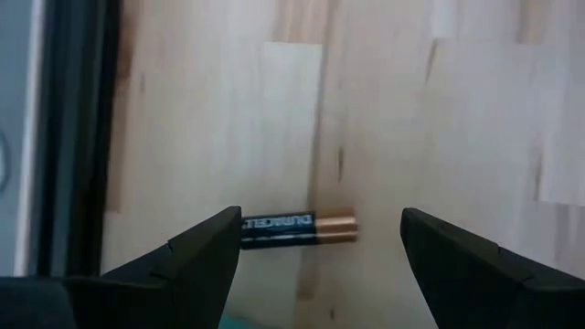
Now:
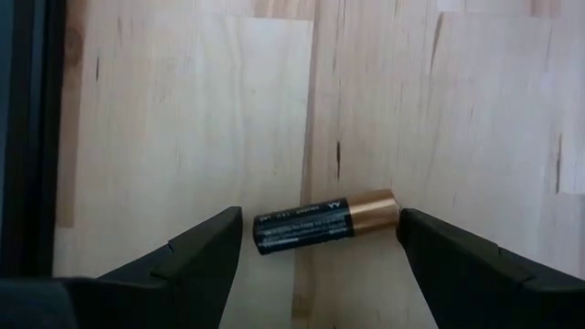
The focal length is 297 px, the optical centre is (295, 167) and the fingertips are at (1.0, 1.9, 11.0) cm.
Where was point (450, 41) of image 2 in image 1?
[442, 63]
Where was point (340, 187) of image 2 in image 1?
[342, 187]
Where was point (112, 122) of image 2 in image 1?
[154, 125]
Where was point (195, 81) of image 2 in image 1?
[222, 95]
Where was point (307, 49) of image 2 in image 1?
[317, 69]
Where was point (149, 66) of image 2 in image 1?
[185, 81]
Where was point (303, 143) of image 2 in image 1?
[312, 149]
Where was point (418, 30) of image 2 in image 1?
[414, 54]
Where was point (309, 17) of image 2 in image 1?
[319, 41]
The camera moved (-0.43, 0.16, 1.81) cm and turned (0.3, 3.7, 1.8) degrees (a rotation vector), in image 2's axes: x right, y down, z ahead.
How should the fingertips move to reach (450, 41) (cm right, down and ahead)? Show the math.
In image 1: (442, 63)
Lens distortion: small
Without the rotation = (442, 63) rotated by (-0.3, -3.7, -1.8) degrees = (415, 64)
Parallax in x = 415 - 450 = -35 px
Pixels from centre = 415 - 295 = 120 px
Depth = (focal length * move right - pixels from centre * move ahead) / parallax = (297 * (-0.43) - 120 * 1.81) / (-35) = (-127.71 - 217.2) / (-35) = -344.91 / (-35) = 9.9 cm
Right of the camera = (x - centre x) * depth / focal length = (450 - 295) * 9.9 / 297 = 5.2 cm
Down from the camera = (y - centre y) * depth / focal length = (41 - 167) * 9.9 / 297 = -4.2 cm
Offset = (right, down, depth) - fingertips = (5.2, -4.2, 9.9) - (1.0, 1.9, 11.0) = (4.2, -6.1, -1.1) cm
If I closed now, would that point be between the fingertips? no
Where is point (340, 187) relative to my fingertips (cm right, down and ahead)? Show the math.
In image 1: (342, 187)
Lens distortion: small
Without the rotation = (342, 187) rotated by (-0.3, -3.7, -1.8) degrees = (323, 187)
Parallax in x = 323 - 340 = -17 px
Pixels from centre = 323 - 295 = 28 px
Depth = (focal length * move right - pixels from centre * move ahead) / parallax = (297 * (-0.43) - 28 * 1.81) / (-17) = (-127.71 - 50.68) / (-17) = -178.39 / (-17) = 10.5 cm
Right of the camera = (x - centre x) * depth / focal length = (340 - 295) * 10.5 / 297 = 1.6 cm
Down from the camera = (y - centre y) * depth / focal length = (187 - 167) * 10.5 / 297 = 0.7 cm
Offset = (right, down, depth) - fingertips = (1.6, 0.7, 10.5) - (1.0, 1.9, 11.0) = (0.6, -1.2, -0.5) cm
If I closed now, would that point be between the fingertips? maybe
